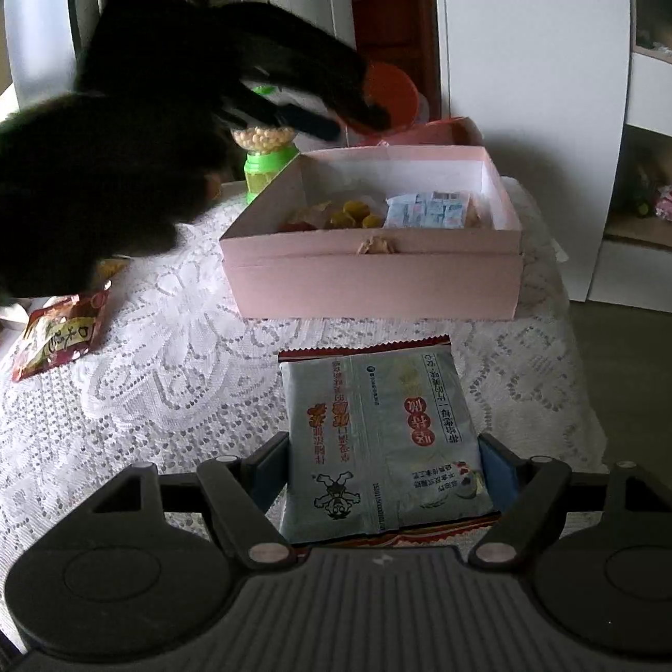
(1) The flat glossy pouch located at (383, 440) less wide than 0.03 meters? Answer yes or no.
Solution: no
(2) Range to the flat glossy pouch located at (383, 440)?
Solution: 12.6 centimeters
